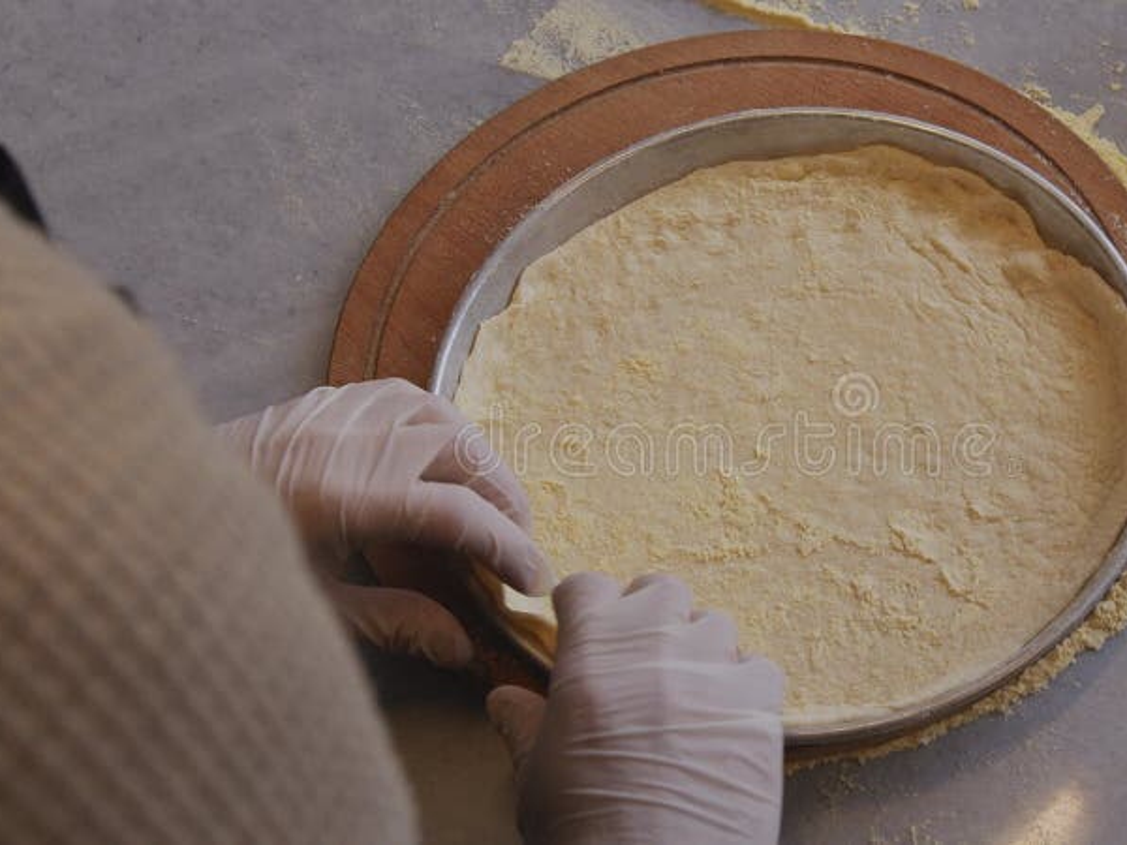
the wooden board width across (centimetres) = 33.0
the white latex glove @ (391,504) real width (centimetres) = 8.7
foreground pick, the round metal pan vs the white latex glove @ (391,504) = white latex glove
line length the pizza dough @ (829,417) to the wooden board @ (667,100) (centimetres) = 19.7
